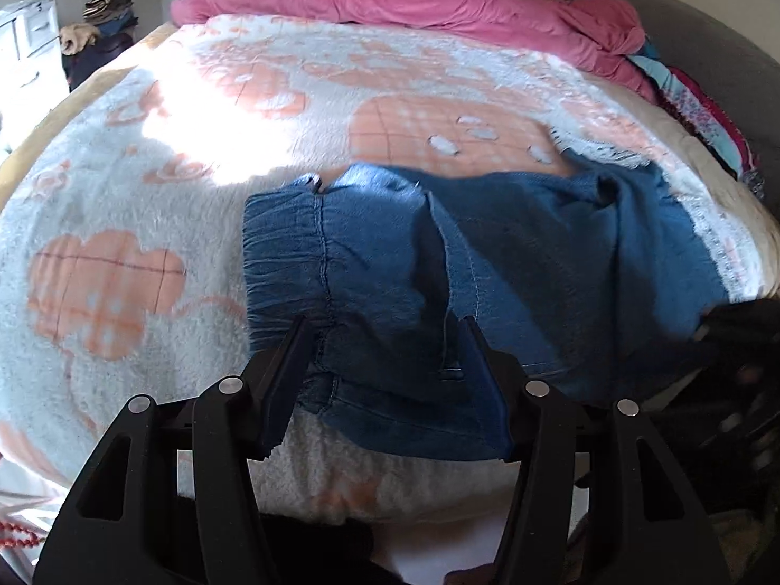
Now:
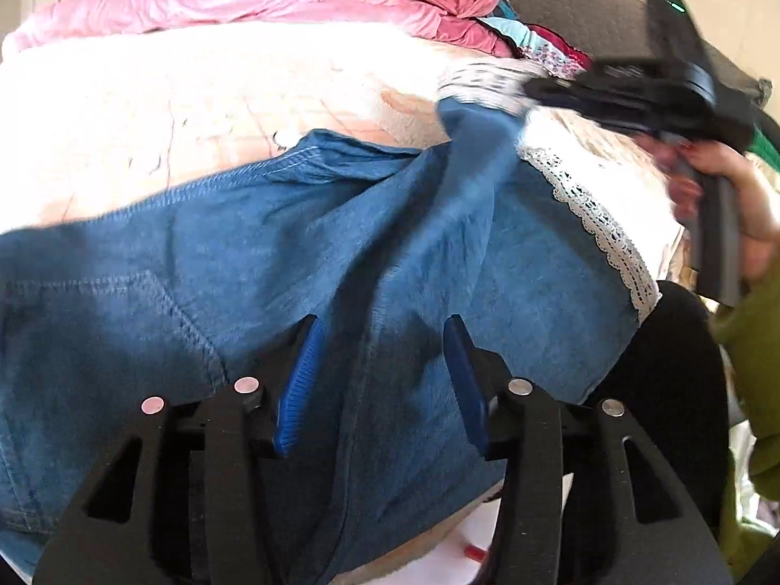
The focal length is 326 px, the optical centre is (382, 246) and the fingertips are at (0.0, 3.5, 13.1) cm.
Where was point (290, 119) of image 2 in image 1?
[534, 138]
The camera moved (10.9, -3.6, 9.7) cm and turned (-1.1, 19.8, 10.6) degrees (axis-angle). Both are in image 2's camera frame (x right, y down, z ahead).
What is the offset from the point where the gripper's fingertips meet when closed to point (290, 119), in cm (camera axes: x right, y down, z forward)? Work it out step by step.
Same point in image 1: (534, 138)
Lens distortion: too large to triangulate
Estimated depth ≈ 26.6 cm
Right of the camera ≈ -8.1 cm
Down from the camera ≈ -11.3 cm
Offset = (right, down, depth) − fingertips = (-8.1, -11.3, 26.6) − (0.0, 3.5, 13.1) = (-8.1, -14.8, 13.5) cm
Between the fingers? no
